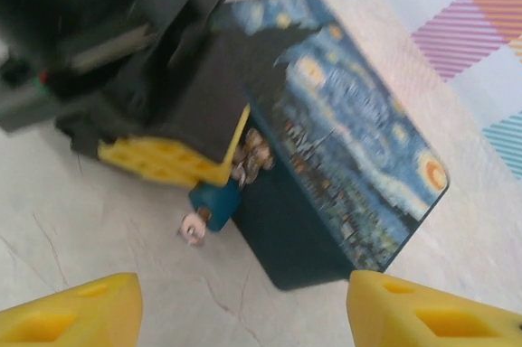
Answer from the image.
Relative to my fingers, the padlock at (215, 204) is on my left.
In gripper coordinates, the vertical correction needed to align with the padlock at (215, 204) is 2.5 cm down.
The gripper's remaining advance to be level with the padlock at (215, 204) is 7.8 cm.
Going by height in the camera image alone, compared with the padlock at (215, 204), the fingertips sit lower.
